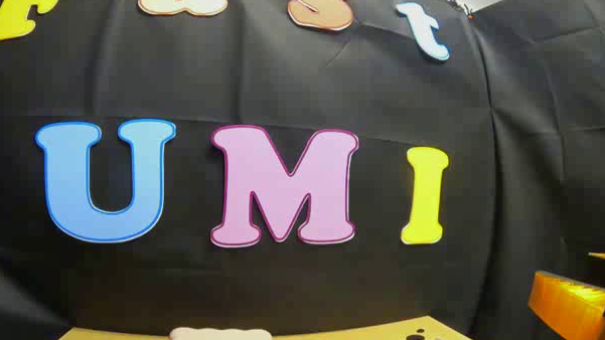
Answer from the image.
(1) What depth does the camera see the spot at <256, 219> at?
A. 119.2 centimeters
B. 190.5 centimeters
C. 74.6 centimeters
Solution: C
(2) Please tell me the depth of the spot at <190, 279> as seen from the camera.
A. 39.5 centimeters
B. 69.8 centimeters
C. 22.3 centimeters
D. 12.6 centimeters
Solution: B
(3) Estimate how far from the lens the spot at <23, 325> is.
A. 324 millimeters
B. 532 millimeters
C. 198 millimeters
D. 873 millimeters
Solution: B
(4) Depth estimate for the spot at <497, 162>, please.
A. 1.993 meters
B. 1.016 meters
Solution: B
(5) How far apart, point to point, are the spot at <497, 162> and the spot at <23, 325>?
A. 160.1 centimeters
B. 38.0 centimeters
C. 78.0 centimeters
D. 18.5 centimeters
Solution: A
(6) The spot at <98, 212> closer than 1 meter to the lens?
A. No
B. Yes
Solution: B
